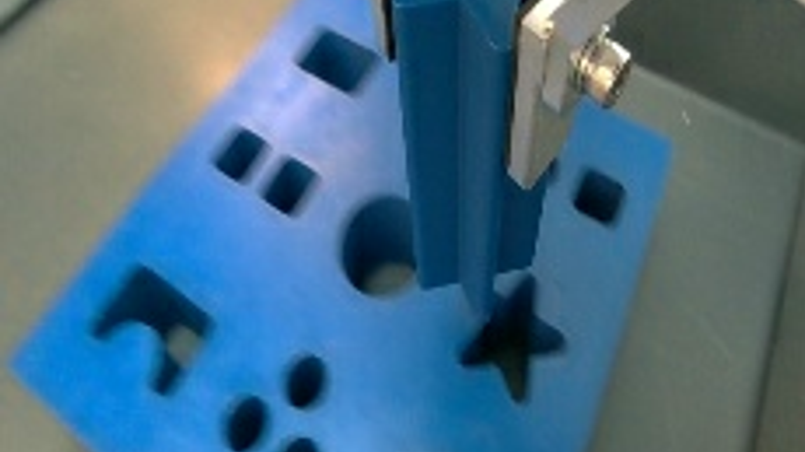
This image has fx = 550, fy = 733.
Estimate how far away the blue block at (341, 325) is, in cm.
24.0
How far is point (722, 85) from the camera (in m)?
0.341
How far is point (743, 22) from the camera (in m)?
0.313
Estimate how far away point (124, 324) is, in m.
0.255
